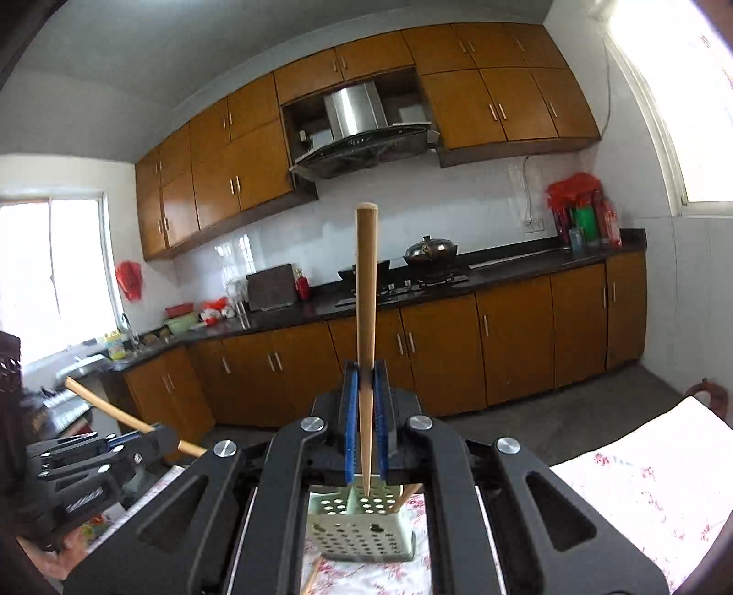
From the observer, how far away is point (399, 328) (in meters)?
1.379

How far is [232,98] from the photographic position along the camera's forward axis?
1497 mm

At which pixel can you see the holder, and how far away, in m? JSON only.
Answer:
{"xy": [362, 531], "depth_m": 0.233}

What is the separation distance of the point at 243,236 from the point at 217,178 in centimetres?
56.6

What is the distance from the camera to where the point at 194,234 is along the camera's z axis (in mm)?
1769

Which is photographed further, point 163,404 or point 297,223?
point 297,223

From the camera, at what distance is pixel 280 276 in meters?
2.004

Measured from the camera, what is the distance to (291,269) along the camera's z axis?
198.8 centimetres

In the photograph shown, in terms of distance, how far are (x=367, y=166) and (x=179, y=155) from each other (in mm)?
1493

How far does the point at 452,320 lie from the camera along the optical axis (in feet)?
4.334

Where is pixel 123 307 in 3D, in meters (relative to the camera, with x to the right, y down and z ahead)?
(-1.952, 0.085, 1.650)

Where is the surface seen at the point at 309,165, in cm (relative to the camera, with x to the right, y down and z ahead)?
(-32.7, -76.7, 150.4)

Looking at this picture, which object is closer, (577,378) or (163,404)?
(577,378)

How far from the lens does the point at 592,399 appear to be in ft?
3.641

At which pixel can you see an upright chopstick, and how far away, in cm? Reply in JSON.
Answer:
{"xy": [366, 293], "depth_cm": 9.8}

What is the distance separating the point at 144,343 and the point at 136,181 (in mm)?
1478

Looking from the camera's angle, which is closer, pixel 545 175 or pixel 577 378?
pixel 577 378

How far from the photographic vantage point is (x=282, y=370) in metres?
1.554

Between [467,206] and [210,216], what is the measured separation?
175.1 cm
